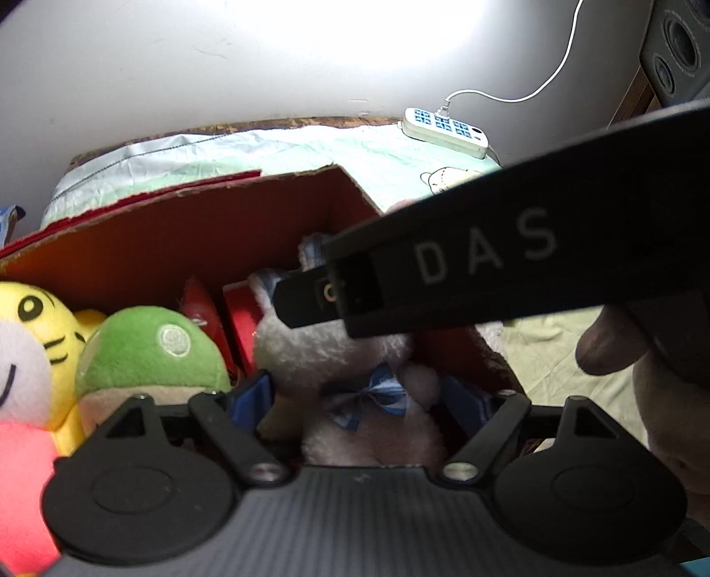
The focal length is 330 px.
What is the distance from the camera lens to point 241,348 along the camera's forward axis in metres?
0.200

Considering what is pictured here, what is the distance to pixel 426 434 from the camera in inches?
5.90

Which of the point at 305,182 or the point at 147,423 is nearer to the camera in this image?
the point at 147,423

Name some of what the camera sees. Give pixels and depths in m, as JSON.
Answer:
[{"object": "rabbit", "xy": [355, 355], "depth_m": 0.143}]

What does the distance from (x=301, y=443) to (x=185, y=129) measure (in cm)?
54.2

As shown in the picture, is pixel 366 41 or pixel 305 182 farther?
pixel 366 41

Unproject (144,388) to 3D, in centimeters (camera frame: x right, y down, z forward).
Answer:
(-8.3, 3.5, 10.0)

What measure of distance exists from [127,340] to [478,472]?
5.00 inches

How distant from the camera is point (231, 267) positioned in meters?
0.214

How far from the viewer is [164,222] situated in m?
0.158

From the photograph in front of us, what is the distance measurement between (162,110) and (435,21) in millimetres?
530

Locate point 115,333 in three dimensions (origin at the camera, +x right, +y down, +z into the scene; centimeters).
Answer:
(-10.1, 1.5, 10.4)

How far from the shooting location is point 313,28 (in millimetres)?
412

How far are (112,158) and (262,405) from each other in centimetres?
45.5

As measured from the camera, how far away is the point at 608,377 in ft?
1.048

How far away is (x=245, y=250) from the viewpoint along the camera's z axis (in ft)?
0.689

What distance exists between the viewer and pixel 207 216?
0.173 metres

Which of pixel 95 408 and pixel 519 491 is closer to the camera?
pixel 519 491
